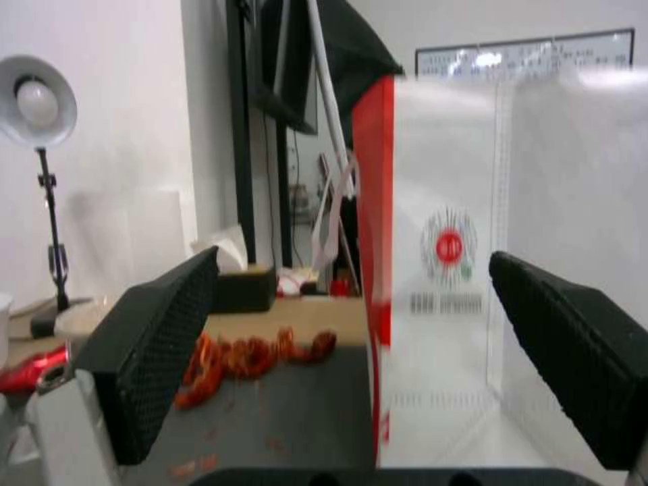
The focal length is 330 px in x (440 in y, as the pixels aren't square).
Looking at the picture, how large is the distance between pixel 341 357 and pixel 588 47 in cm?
285.8

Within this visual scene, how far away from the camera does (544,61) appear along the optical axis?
244.7 cm

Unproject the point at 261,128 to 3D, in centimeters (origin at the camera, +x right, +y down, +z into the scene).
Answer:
(-23.2, -31.6, 119.8)

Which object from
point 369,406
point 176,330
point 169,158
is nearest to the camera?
point 176,330

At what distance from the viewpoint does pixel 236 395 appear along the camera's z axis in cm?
49.3

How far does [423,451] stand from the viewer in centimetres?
27.8

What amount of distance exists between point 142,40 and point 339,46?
0.804 m

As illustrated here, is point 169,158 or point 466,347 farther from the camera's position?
point 169,158

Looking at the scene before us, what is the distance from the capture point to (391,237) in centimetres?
26.3

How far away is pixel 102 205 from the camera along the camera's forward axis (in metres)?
0.896

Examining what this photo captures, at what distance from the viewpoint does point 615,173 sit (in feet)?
0.737

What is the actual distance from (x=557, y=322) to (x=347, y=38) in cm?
148.7

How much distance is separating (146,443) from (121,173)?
3.171 ft

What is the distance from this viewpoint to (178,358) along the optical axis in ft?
0.306

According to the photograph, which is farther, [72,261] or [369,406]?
[72,261]

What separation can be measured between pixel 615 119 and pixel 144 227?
93.2cm

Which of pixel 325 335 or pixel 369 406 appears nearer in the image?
pixel 369 406

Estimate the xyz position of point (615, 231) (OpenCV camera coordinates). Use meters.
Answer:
(0.207, -0.007, 0.231)

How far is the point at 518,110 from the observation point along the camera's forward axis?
0.241 meters

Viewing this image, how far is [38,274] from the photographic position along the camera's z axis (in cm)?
93.4

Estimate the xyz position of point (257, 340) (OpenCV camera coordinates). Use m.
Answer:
(-0.114, 0.124, 0.556)

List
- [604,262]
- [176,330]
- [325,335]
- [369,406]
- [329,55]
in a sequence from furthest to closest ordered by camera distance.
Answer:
1. [329,55]
2. [325,335]
3. [369,406]
4. [604,262]
5. [176,330]

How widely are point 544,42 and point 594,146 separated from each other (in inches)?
111.52
